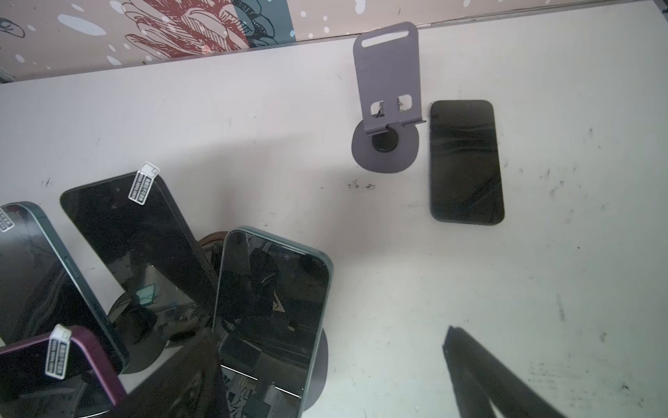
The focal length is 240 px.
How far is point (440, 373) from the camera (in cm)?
20.8
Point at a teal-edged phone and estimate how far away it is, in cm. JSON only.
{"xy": [270, 307], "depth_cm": 14.4}
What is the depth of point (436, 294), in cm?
23.0
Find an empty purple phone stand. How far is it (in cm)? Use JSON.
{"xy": [387, 79], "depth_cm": 22.3}
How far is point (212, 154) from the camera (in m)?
0.331
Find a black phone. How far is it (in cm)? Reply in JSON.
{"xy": [467, 162], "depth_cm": 26.7}
